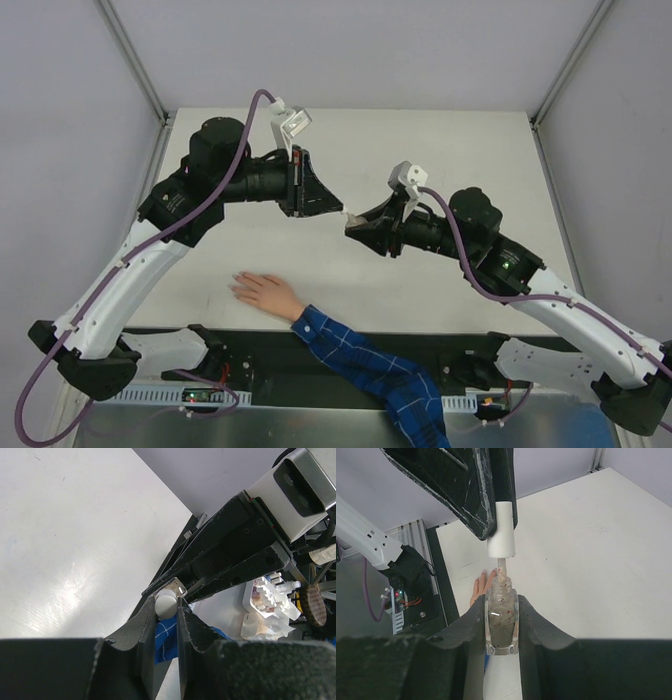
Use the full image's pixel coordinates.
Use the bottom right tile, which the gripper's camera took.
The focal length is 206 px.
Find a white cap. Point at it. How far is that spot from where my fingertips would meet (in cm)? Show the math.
Where the fingertips would meet: at (502, 600), depth ≈ 14.9 cm
White cap: at (502, 532), depth ≈ 11.1 cm
Ahead = object depth − fingertip depth = 11.1 − 14.9 = -3.8 cm
Right of the fingertips ≈ 0.0 cm
Down from the fingertips ≈ -4.1 cm
Straight-line distance = √(ahead² + right² + down²) = √((-3.8)² + 0.0² + (-4.1)²) = 5.6 cm
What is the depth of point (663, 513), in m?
0.61
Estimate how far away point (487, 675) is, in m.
0.42
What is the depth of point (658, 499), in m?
0.65
